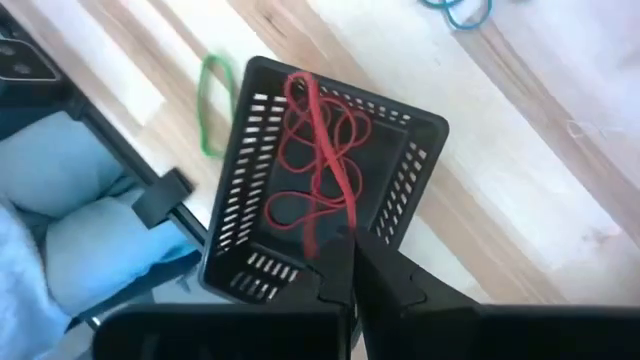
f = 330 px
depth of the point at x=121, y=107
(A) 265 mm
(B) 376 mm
(A) 265 mm
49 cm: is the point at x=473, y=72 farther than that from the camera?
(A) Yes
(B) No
(B) No
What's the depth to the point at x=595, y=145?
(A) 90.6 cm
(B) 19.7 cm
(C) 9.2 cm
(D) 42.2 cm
(B) 19.7 cm
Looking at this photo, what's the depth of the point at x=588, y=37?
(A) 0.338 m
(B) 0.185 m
(B) 0.185 m
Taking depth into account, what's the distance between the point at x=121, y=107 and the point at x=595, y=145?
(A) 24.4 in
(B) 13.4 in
(B) 13.4 in
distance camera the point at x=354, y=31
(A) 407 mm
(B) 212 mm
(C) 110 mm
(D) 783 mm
(B) 212 mm
